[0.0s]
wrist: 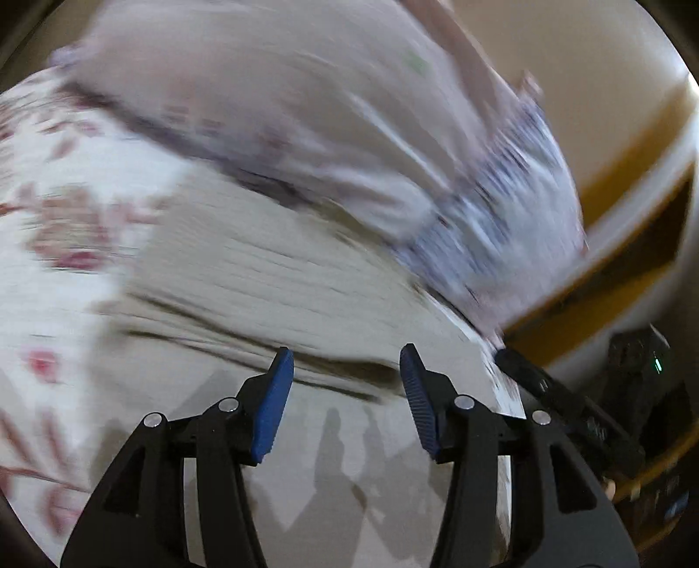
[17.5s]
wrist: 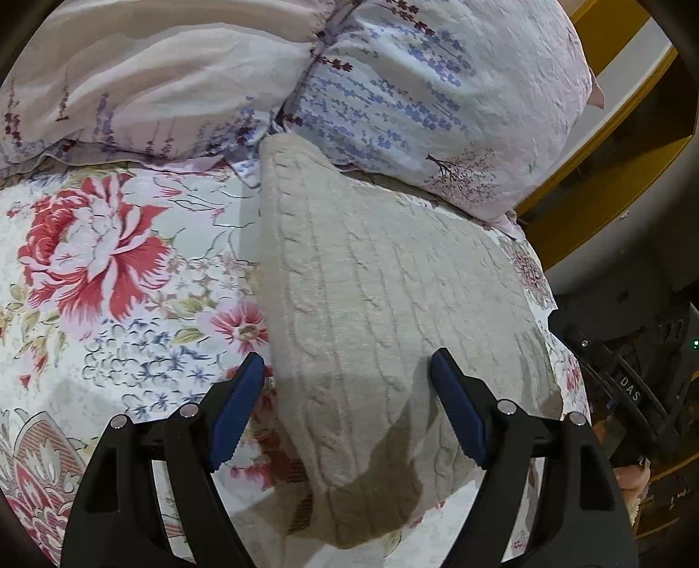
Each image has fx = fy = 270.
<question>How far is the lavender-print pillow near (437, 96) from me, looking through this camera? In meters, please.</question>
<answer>0.20m.</answer>
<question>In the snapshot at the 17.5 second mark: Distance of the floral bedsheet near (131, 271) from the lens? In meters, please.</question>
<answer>0.11m.</answer>
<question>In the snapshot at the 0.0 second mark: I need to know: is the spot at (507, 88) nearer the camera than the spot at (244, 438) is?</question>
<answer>No.</answer>
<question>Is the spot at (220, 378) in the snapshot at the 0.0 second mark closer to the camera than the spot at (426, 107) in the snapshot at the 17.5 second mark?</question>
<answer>Yes.</answer>
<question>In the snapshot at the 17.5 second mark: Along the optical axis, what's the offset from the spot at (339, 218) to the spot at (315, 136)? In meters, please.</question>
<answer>0.08m.</answer>
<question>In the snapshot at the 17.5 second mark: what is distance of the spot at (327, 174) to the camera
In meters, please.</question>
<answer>0.16m.</answer>
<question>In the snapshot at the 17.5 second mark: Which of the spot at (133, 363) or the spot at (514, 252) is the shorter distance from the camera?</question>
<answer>The spot at (133, 363).</answer>
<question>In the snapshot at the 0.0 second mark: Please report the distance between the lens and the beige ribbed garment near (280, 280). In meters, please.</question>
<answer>0.20m.</answer>
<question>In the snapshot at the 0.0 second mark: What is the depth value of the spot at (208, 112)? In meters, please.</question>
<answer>0.17m.</answer>
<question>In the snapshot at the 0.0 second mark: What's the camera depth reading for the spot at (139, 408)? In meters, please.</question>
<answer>0.09m.</answer>
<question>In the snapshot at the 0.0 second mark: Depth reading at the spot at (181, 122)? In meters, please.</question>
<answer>0.17m.</answer>
